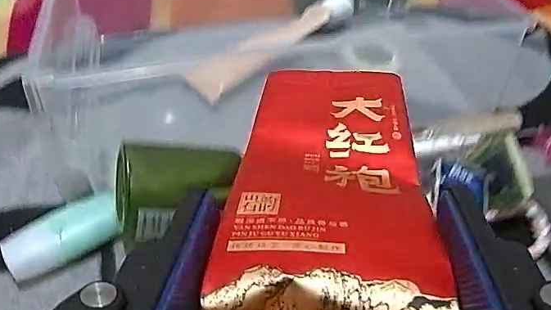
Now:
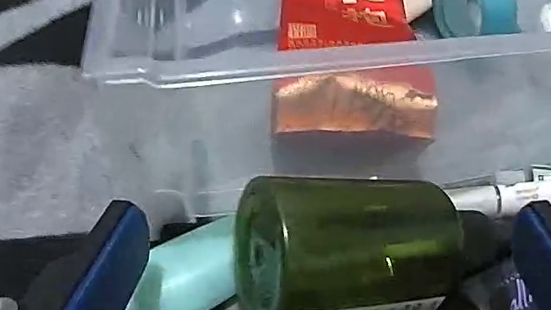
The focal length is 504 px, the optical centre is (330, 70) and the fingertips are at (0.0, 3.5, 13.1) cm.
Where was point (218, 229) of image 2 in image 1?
[108, 192]
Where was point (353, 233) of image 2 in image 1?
[168, 160]
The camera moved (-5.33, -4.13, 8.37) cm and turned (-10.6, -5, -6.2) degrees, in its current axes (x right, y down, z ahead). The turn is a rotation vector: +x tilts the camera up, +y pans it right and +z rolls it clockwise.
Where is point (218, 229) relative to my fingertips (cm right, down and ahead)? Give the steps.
In image 1: (108, 192)
Lens distortion: large, but it mostly cancels out here
Without the rotation = (108, 192) rotated by (10.6, 5, 6.2) degrees = (157, 73)
Shift in y = 73 - 229 = -156 px
Pixels from centre = 73 - 70 = 3 px
Depth = (focal length * move down - pixels from centre * move ahead) / shift = (504 * (-4.13) - 3 * 8.37) / (-156) = (-2081.52 - 25.11) / (-156) = -2106.63 / (-156) = 13.5 cm
Right of the camera ≈ -3.2 cm
Down from the camera ≈ 4.5 cm
From the fingertips = (right, down, depth) - fingertips = (-3.2, 4.5, 13.5) - (0.0, 3.5, 13.1) = (-3.2, 1.0, 0.4) cm
Would the fingertips close on that exact spot? maybe
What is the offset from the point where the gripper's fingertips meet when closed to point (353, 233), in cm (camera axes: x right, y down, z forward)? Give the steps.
In image 1: (168, 160)
Lens distortion: small
Without the rotation = (168, 160) rotated by (10.6, 5, 6.2) degrees = (214, 50)
Shift in y = 50 - 233 = -183 px
Pixels from centre = 50 - 70 = -20 px
Depth = (focal length * move down - pixels from centre * move ahead) / shift = (504 * (-4.13) - (-20) * 8.37) / (-183) = (-2081.52 - (-167.4)) / (-183) = -1914.12 / (-183) = 10.5 cm
Right of the camera = (x - centre x) * depth / focal length = (353 - 330) * 10.5 / 504 = 0.5 cm
Down from the camera = (y - centre y) * depth / focal length = (233 - 70) * 10.5 / 504 = 3.4 cm
From the fingertips = (right, down, depth) - fingertips = (0.5, 3.4, 10.5) - (0.0, 3.5, 13.1) = (0.5, -0.1, -2.6) cm
Would the fingertips close on that exact spot? maybe
